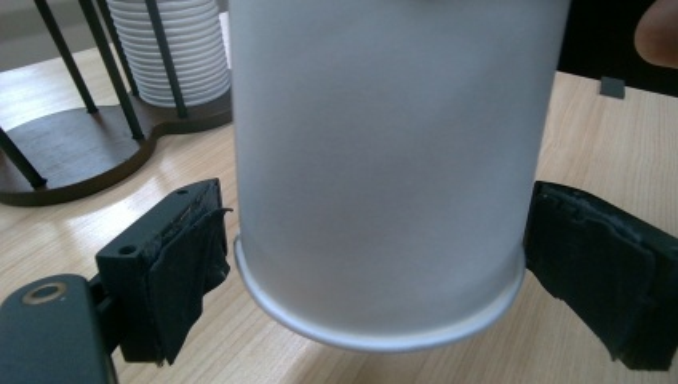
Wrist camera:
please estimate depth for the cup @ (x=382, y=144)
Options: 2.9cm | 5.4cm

5.4cm

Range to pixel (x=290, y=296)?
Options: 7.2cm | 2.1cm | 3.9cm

7.2cm

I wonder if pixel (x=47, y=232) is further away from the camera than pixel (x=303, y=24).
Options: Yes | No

Yes

